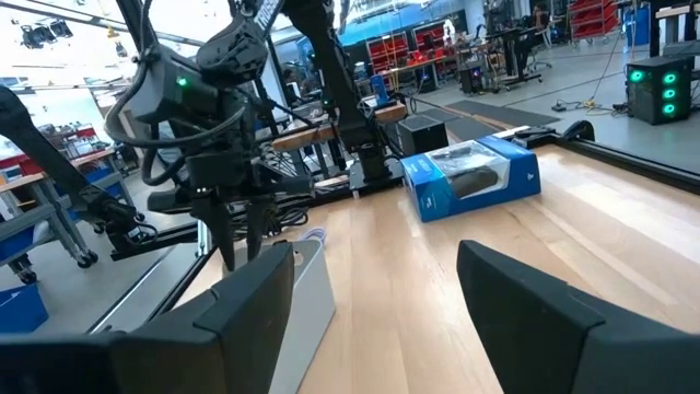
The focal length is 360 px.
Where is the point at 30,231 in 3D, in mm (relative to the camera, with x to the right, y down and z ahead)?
(-3012, 332, 3309)

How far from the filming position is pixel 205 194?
1.242ft

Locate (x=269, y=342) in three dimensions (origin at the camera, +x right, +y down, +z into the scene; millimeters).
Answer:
(-18, 33, 80)

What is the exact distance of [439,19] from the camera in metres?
4.75

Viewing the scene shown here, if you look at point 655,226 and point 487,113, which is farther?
point 487,113

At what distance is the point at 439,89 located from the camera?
17.742 ft

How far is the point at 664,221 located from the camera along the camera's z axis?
39.5 cm

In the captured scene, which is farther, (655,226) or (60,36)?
(60,36)

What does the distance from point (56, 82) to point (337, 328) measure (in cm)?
532.2

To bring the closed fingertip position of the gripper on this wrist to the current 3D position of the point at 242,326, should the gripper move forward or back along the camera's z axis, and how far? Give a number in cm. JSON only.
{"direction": "back", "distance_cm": 4.6}

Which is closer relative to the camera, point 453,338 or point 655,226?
point 453,338

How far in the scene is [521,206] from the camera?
1.711 feet

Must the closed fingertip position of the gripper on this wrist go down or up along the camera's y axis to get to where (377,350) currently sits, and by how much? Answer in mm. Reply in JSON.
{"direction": "down", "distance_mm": 130}

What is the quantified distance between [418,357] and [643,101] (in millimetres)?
3852

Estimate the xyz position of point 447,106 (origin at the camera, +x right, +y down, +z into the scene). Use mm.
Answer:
(1335, -1219, 4824)

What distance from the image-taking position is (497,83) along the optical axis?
5066 mm

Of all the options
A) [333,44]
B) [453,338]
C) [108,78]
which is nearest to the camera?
[453,338]

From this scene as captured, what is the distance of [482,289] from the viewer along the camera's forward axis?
92 mm

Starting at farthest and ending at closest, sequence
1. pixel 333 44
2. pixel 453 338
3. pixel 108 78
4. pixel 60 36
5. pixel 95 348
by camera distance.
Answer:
pixel 108 78 > pixel 60 36 > pixel 333 44 > pixel 453 338 > pixel 95 348

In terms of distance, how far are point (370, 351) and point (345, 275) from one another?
15.0cm

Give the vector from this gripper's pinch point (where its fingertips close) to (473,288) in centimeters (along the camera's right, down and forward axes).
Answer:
(2.3, 0.7, -1.2)

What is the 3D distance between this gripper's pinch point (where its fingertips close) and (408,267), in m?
0.36

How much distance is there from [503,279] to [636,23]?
5.49 meters

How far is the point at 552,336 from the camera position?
0.07m

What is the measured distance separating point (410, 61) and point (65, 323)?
15.367ft

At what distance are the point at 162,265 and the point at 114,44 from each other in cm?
303.3

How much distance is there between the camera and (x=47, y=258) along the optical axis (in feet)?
13.58
